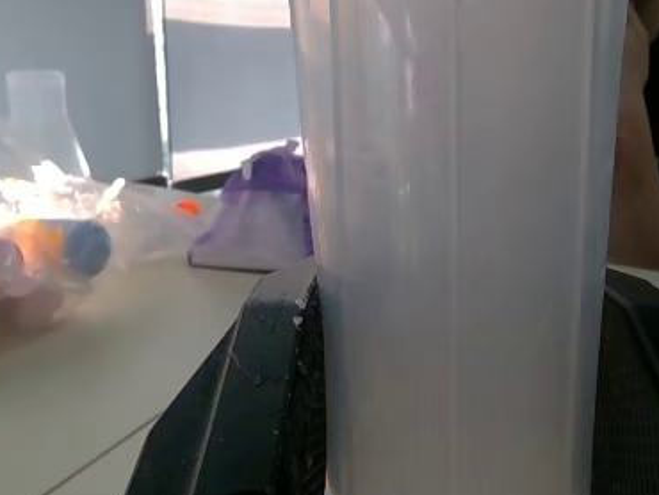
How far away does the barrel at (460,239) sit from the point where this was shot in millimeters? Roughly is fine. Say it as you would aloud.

seventy-one millimetres

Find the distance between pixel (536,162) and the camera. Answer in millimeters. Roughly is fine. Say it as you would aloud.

sixty-nine millimetres

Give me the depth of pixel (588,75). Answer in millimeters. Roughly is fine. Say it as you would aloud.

sixty-nine millimetres

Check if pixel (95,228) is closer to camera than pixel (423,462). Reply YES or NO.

NO

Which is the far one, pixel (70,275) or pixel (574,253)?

pixel (70,275)

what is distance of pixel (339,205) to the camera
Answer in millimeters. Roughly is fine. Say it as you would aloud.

seventy-eight millimetres

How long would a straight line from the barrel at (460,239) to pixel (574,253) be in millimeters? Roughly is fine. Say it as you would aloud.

thirteen millimetres

